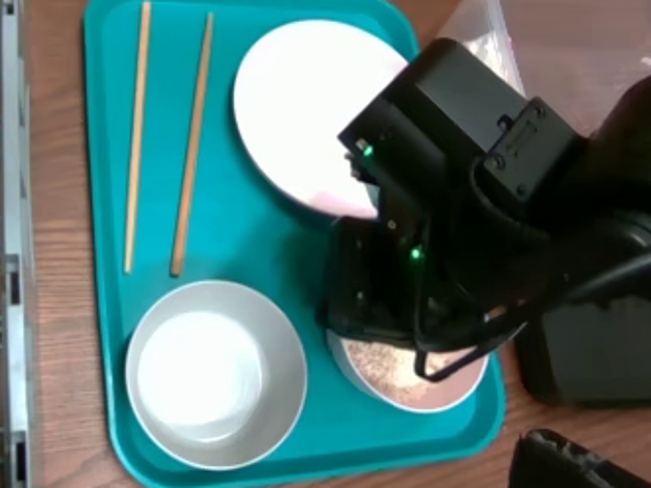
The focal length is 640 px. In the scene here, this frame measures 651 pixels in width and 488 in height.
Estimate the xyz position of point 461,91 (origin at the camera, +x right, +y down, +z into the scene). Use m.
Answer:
(0.055, -0.064, 0.279)

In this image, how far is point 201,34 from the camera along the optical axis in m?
0.537

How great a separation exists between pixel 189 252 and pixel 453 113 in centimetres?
25.8

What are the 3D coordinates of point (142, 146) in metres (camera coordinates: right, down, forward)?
(-0.143, -0.076, 0.483)

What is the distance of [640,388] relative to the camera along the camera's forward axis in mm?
598

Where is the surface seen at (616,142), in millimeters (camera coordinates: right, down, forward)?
(102, -36, 249)

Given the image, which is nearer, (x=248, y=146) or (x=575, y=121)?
(x=248, y=146)

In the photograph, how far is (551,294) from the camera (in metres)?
0.262

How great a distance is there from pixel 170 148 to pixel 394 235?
20.8 centimetres

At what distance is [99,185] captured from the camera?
450mm

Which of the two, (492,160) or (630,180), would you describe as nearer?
(630,180)

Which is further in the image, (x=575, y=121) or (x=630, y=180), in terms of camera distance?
(x=575, y=121)

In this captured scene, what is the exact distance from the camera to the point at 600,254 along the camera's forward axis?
0.242 metres

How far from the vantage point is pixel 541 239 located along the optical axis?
0.268 m

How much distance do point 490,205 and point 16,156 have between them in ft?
0.837

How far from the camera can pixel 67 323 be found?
0.425 meters

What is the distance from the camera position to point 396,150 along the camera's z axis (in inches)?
11.52

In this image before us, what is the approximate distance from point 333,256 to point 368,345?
0.380 ft

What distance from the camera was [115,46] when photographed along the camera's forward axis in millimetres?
500

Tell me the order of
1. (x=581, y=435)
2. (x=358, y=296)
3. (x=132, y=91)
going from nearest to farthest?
(x=358, y=296) → (x=132, y=91) → (x=581, y=435)

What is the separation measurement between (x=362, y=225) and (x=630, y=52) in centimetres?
48.8

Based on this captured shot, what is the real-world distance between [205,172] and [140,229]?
72 millimetres

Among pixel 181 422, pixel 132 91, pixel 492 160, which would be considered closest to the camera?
pixel 492 160
